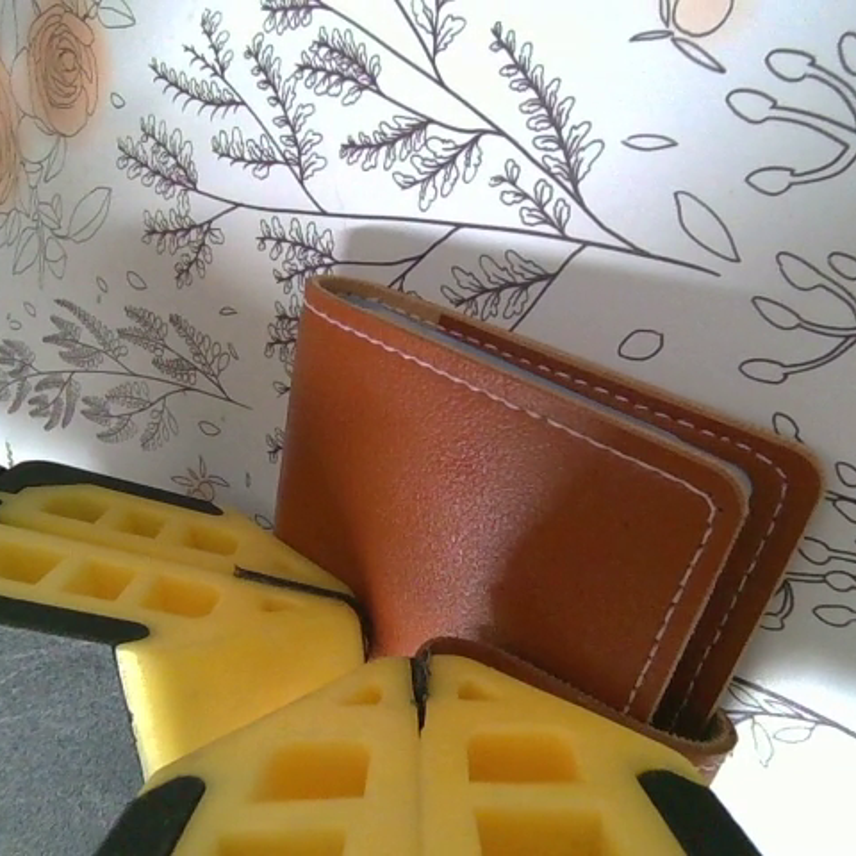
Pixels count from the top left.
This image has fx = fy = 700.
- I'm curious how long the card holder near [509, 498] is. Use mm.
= 77
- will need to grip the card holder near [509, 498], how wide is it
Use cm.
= 4.4
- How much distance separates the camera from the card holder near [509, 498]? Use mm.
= 93
